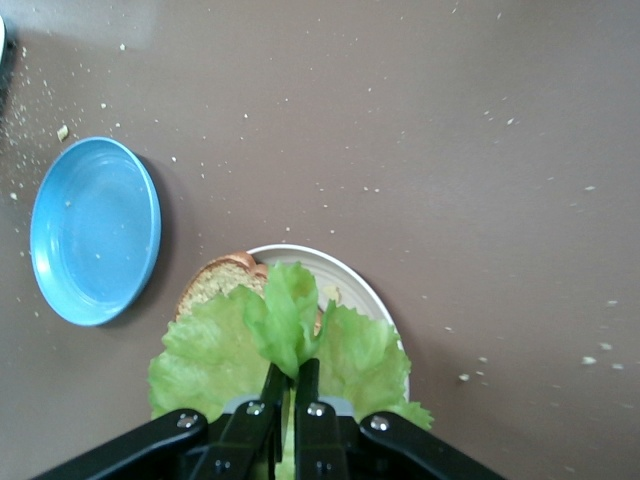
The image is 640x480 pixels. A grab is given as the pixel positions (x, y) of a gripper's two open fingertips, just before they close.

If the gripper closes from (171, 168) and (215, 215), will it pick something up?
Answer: No

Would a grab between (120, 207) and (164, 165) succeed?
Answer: Yes

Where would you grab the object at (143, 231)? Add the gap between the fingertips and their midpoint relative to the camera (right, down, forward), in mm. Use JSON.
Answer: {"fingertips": [[121, 233], [170, 279]], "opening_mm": 89, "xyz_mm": [-184, 15, 400]}

